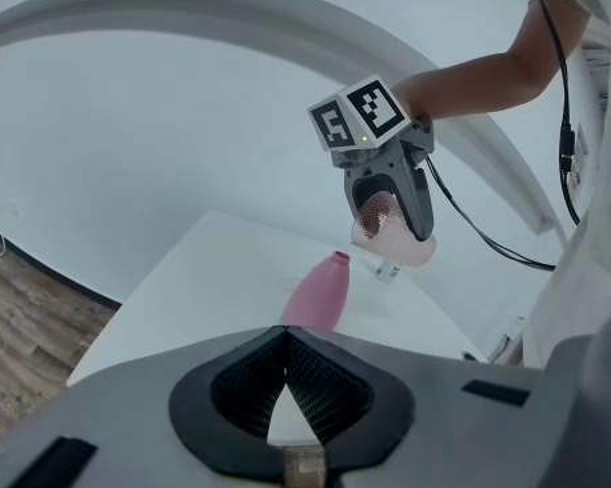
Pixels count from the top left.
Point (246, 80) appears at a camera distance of 0.52 meters.
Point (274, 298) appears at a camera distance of 0.38 meters.
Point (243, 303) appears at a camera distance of 0.33 meters.
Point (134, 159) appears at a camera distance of 0.56 meters.
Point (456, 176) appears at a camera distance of 0.78 meters.
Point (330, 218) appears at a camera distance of 0.77 meters.
